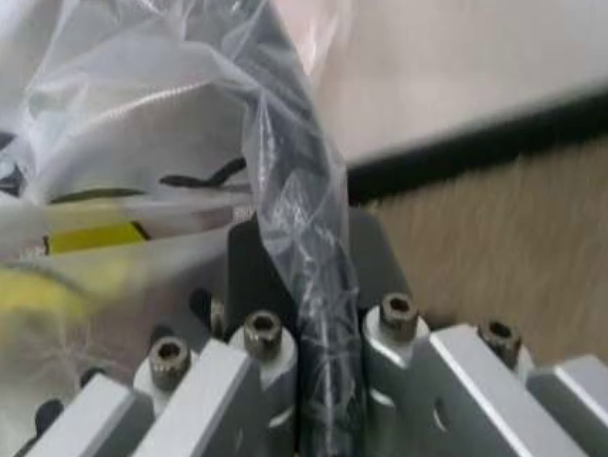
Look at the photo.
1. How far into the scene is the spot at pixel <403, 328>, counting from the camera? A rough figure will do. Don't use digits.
Four inches.
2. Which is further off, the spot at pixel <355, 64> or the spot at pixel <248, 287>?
The spot at pixel <355, 64>.
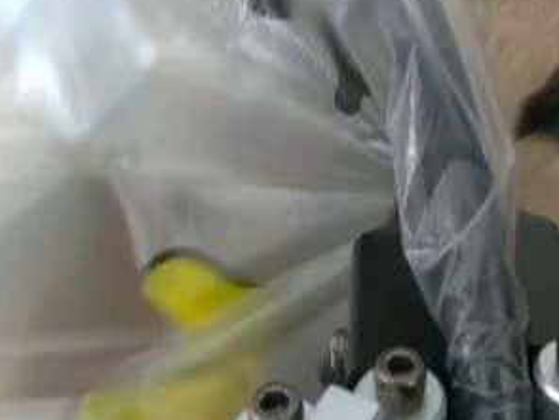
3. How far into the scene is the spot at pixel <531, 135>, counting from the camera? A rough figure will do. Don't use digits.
Sixteen inches.
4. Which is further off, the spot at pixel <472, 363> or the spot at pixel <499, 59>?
The spot at pixel <499, 59>.
